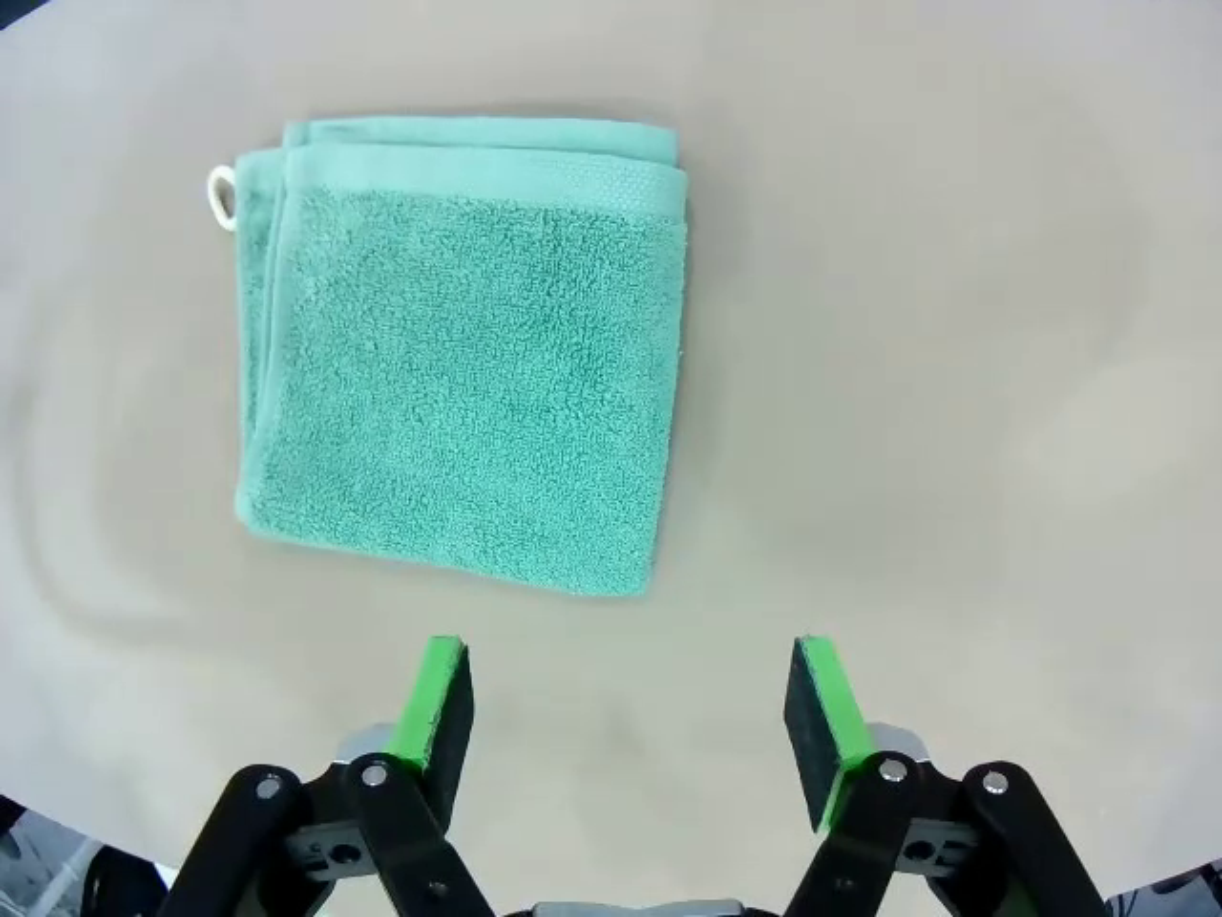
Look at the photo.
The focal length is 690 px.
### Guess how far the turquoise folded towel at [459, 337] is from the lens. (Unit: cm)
26.5 cm.

